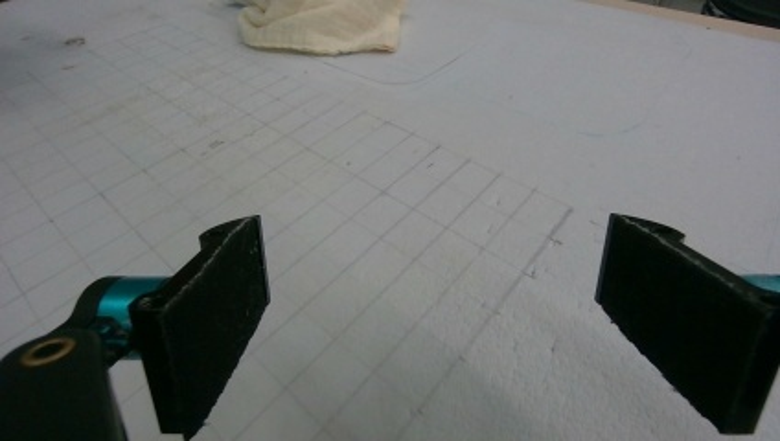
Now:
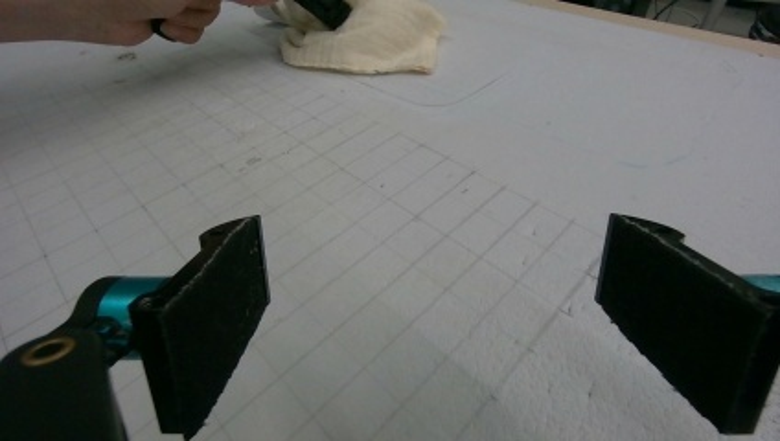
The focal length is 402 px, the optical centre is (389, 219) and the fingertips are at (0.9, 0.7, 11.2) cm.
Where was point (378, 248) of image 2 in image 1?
[346, 223]
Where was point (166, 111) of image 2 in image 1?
[121, 96]
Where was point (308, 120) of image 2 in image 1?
[271, 101]
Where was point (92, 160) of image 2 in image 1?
[43, 149]
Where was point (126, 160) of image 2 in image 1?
[80, 148]
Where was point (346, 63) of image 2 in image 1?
[308, 44]
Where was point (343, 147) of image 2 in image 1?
[308, 127]
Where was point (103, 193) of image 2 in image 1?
[57, 183]
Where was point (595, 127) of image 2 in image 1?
[555, 100]
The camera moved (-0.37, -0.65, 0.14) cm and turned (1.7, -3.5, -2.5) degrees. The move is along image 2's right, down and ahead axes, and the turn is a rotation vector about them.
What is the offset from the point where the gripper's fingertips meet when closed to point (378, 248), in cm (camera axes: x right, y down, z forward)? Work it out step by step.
Same point in image 1: (346, 223)
Lens distortion: small
Corrected for the turn = (346, 223) rotated by (-1.7, 3.5, 2.5) degrees = (370, 234)
Shift in y = 234 - 248 = -14 px
Pixels from centre = 234 - 219 = 15 px
Depth = (focal length * move down - pixels from centre * move ahead) / shift = (402 * (-0.65) - 15 * 0.14) / (-14) = (-261.3 - 2.1) / (-14) = -263.4 / (-14) = 18.8 cm
Right of the camera = (x - centre x) * depth / focal length = (378 - 389) * 18.8 / 402 = -0.5 cm
Down from the camera = (y - centre y) * depth / focal length = (248 - 219) * 18.8 / 402 = 1.4 cm
Offset = (right, down, depth) - fingertips = (-0.5, 1.4, 18.8) - (0.9, 0.7, 11.2) = (-1.4, 0.7, 7.6) cm
Would the fingertips close on that exact spot? no
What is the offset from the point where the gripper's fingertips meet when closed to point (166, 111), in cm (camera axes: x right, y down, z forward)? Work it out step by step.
Same point in image 1: (121, 96)
Lens distortion: small
Corrected for the turn = (121, 96) rotated by (-1.7, 3.5, 2.5) degrees = (162, 103)
Shift in y = 103 - 111 = -8 px, too small to triangulate
Depth by eye ~ 29.1 cm
Right of the camera ~ -16.3 cm
Down from the camera ~ -8.0 cm
Offset = (right, down, depth) - fingertips = (-16.3, -8.0, 29.1) - (0.9, 0.7, 11.2) = (-17.2, -8.7, 17.9) cm
Would the fingertips close on that exact spot? no
